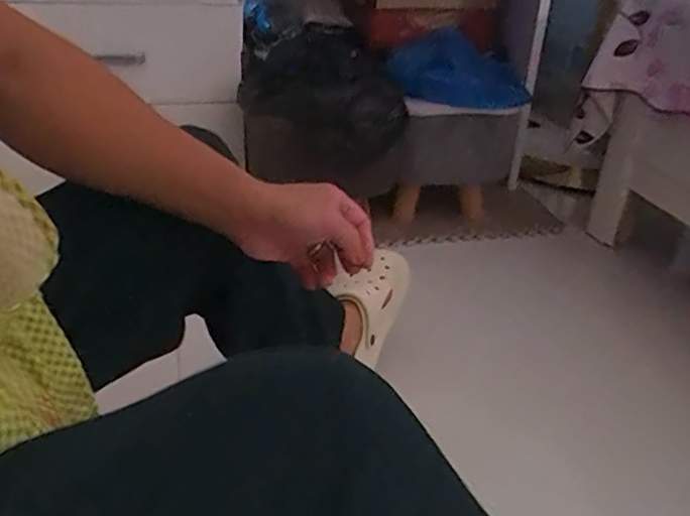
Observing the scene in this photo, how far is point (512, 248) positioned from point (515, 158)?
7.69 inches

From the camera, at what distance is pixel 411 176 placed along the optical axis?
115.4 cm

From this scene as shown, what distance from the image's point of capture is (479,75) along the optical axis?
102.6cm

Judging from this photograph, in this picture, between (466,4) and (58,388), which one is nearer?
(58,388)

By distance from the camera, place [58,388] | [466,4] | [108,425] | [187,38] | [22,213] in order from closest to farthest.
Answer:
[22,213] < [108,425] < [58,388] < [466,4] < [187,38]

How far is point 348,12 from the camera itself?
3.809 ft

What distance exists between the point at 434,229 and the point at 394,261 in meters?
0.353

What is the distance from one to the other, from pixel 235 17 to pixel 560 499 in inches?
38.08

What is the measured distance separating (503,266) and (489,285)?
0.170ft

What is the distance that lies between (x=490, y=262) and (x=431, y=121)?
295 mm

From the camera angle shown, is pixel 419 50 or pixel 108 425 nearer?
pixel 108 425

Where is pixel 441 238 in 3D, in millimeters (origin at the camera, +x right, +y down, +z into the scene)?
(184, -37, 1167)

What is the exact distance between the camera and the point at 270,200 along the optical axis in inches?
17.86

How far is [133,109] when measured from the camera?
42.4 cm

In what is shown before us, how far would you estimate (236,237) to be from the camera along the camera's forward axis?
1.524ft

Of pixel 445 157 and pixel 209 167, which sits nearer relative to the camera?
pixel 209 167

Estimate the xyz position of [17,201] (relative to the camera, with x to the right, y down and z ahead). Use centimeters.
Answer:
(-13.1, -2.3, 24.5)

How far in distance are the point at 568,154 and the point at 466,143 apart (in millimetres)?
211

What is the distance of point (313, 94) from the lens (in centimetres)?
106.9

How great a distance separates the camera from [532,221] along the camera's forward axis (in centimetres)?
117.5

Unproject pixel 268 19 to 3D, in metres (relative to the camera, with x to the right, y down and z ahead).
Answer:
(-0.143, -0.448, 1.151)

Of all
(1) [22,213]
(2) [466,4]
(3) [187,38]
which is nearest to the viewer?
(1) [22,213]

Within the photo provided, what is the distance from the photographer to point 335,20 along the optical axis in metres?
1.135
